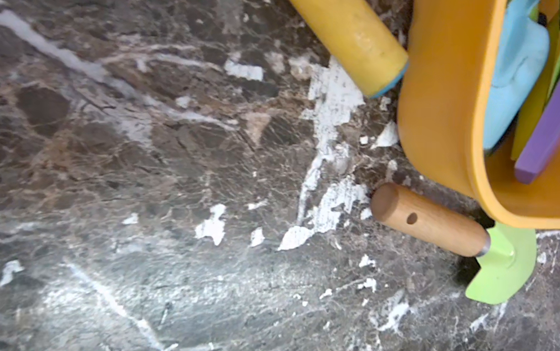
Camera-to-point at (x=308, y=267) range (m)?
=> 0.208 meters
Camera-to-point at (x=42, y=38) range (m)?
=> 0.142 meters
Camera-to-point at (x=463, y=234) range (m)?
=> 0.219 meters
Camera-to-point at (x=512, y=176) range (m)?
=> 0.222 meters
Camera-to-point at (x=33, y=344) range (m)?
=> 0.160 meters
Camera-to-point at (x=115, y=118) range (m)?
=> 0.156 meters
So how far away from us is the point at (x=177, y=271) in this picture (m)?
=> 0.178 meters
What is the direct line distance between the point at (x=33, y=344) and the point at (x=42, y=38) (m)?
=> 0.115 meters
